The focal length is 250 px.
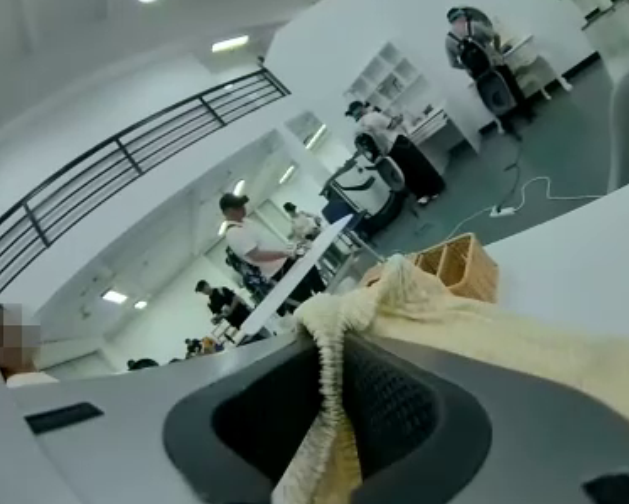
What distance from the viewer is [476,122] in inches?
106.88

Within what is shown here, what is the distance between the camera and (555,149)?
1442 mm

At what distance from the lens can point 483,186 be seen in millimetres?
1980

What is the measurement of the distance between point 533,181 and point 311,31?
370.9 centimetres

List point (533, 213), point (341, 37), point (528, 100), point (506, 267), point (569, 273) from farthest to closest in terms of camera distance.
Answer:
point (341, 37), point (528, 100), point (533, 213), point (506, 267), point (569, 273)

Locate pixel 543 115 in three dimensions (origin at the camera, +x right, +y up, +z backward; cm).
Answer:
(243.5, 136.9, -182.5)

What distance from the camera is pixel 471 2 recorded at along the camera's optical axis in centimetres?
178.8

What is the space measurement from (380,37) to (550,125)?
2453 mm

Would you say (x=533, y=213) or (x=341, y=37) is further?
(x=341, y=37)

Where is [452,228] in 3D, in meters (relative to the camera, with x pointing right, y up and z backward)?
(1.149, 0.173, -1.932)

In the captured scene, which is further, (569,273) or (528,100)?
(528,100)

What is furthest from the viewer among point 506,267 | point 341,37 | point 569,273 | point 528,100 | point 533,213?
point 341,37

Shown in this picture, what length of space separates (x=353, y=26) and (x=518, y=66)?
2295mm

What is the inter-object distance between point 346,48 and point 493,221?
3208mm

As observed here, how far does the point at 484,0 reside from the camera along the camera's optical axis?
1691mm

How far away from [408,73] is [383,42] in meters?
0.557

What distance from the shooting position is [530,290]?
1.056ft

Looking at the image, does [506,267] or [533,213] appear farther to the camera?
[533,213]

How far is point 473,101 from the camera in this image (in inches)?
101.29

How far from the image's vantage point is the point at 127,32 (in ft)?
8.748

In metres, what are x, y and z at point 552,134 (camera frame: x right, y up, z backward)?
(2.149, 0.993, -1.569)

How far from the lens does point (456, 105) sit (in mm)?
2712

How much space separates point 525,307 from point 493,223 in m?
1.610
